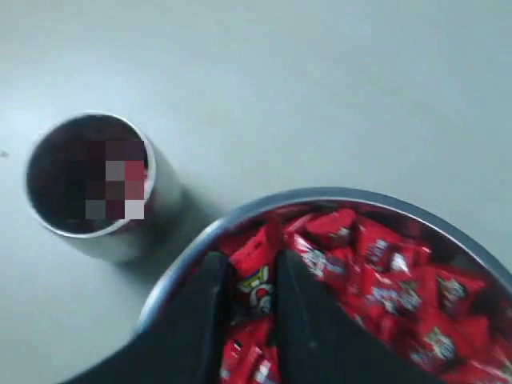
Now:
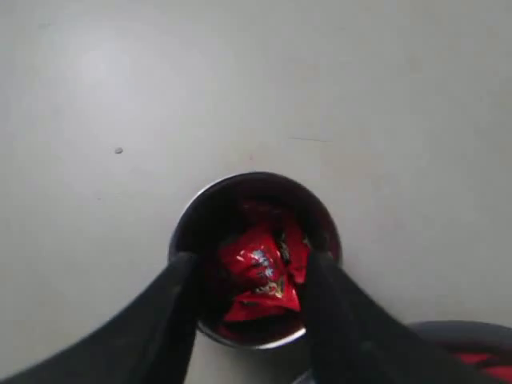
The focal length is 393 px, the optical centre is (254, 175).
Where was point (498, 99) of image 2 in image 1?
[298, 40]
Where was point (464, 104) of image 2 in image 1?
[274, 49]
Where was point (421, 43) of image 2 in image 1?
[233, 13]
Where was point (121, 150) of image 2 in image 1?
[6, 152]
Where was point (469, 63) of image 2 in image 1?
[272, 19]
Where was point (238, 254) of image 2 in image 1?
moved
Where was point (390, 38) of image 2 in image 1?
[209, 15]
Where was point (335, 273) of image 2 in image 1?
on the gripper
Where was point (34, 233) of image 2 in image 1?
out of view
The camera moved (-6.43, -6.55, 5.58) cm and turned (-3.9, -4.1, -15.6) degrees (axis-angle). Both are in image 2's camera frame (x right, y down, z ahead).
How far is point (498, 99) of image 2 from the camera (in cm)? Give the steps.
Match in image 1: (298, 40)
Lens distortion: small
With the camera's turn undone = (298, 40) rotated by (3.9, 4.1, 15.6) degrees = (368, 29)
Parallax in x = 368 - 498 = -130 px
Pixels from centre = 368 - 254 = 114 px
Depth = (focal length * move right - pixels from centre * move ahead) / parallax = (393 * (-6.43) - 114 * 5.58) / (-130) = (-2526.99 - 636.12) / (-130) = -3163.11 / (-130) = 24.3 cm
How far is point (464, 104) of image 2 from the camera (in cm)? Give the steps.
Match in image 1: (274, 49)
Lens distortion: small
With the camera's turn undone = (274, 49) rotated by (3.9, 4.1, 15.6) degrees = (341, 32)
Parallax in x = 341 - 464 = -123 px
Pixels from centre = 341 - 254 = 87 px
Depth = (focal length * move right - pixels from centre * move ahead) / parallax = (393 * (-6.43) - 87 * 5.58) / (-123) = (-2526.99 - 485.46) / (-123) = -3012.45 / (-123) = 24.5 cm
